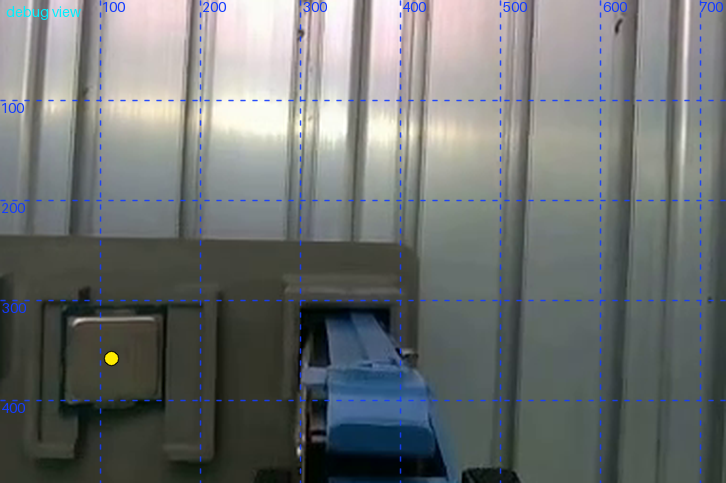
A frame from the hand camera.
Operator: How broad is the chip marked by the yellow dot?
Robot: 0.032 meters
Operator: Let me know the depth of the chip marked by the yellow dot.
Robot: 0.259 meters
